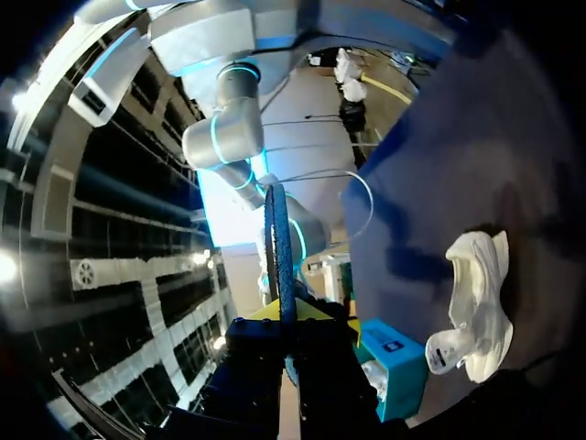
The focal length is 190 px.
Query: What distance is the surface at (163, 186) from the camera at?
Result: Depth: 197.4 in.
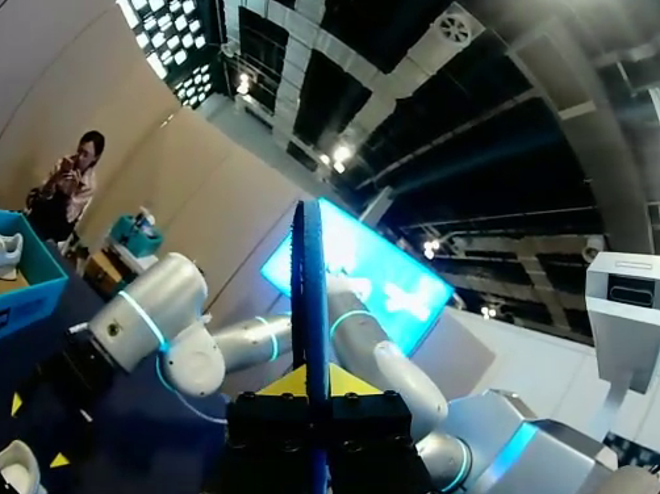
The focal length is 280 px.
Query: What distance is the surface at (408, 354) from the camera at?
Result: Depth: 55.7 in.
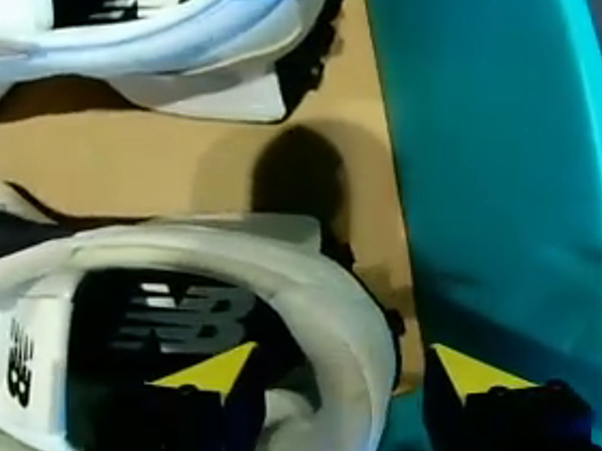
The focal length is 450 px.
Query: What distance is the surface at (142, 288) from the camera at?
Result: Depth: 6.4 in.
